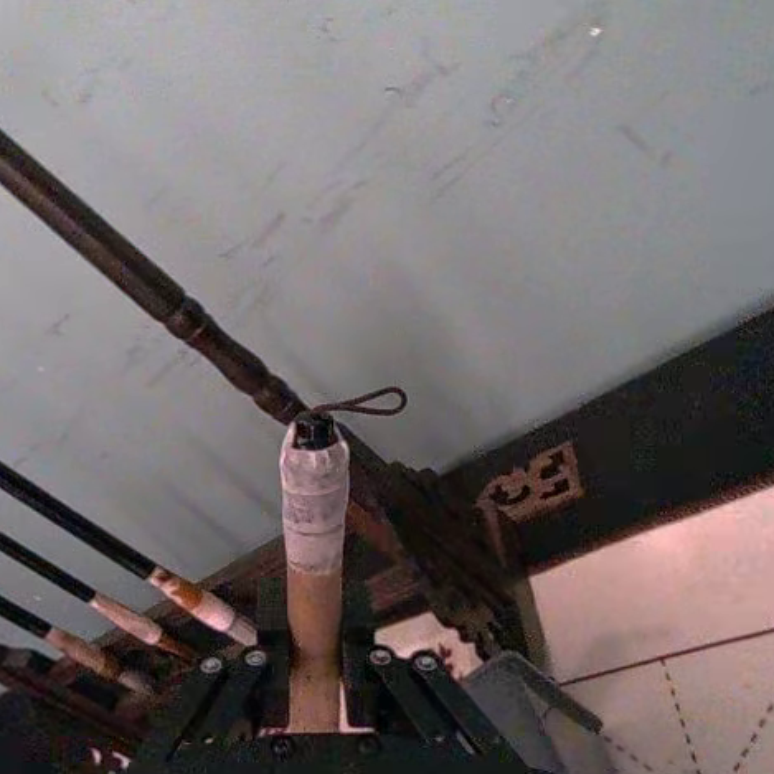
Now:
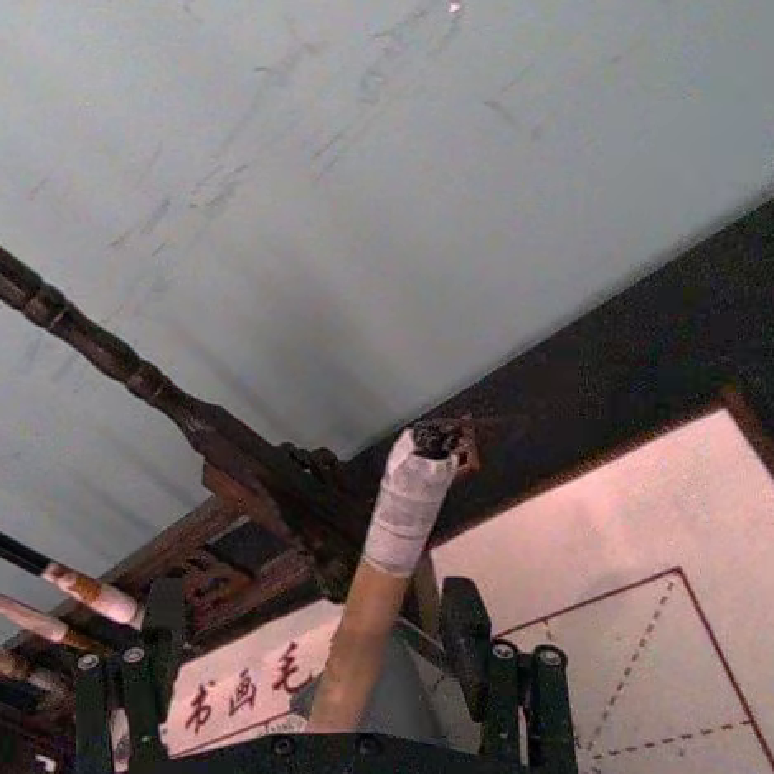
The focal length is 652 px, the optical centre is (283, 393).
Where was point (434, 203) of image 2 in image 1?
[552, 227]
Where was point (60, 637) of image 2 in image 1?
[154, 640]
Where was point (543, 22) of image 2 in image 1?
[688, 47]
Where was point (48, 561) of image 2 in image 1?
[154, 565]
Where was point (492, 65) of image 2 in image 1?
[628, 89]
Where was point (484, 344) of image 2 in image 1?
[587, 369]
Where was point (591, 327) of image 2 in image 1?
[707, 358]
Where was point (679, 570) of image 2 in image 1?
out of view
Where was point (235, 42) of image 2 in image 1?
[367, 61]
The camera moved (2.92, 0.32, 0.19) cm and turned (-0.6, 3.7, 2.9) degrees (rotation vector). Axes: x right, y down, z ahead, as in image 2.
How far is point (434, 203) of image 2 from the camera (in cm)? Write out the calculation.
Match in image 1: (552, 227)
Lens distortion: small
Without the rotation = (552, 227) rotated by (0.6, -3.7, -2.9) degrees = (496, 212)
Parallax in x = 496 - 434 = 62 px
Pixels from centre = 496 - 283 = 213 px
Depth = (focal length · move right - pixels from centre · move ahead) / parallax = (652 · 2.92 - 213 · 0.19) / 62 = (1903.84 - 40.47) / 62 = 1863.37 / 62 = 30.1 cm
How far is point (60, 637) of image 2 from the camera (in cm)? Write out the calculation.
Match in image 1: (154, 640)
Lens distortion: small
Without the rotation = (154, 640) rotated by (0.6, -3.7, -2.9) degrees = (123, 643)
Parallax in x = 123 - 60 = 63 px
Pixels from centre = 123 - 283 = -160 px
Depth = (focal length · move right - pixels from centre · move ahead) / parallax = (652 · 2.92 - (-160) · 0.19) / 63 = (1903.84 - (-30.4)) / 63 = 1934.24 / 63 = 30.7 cm
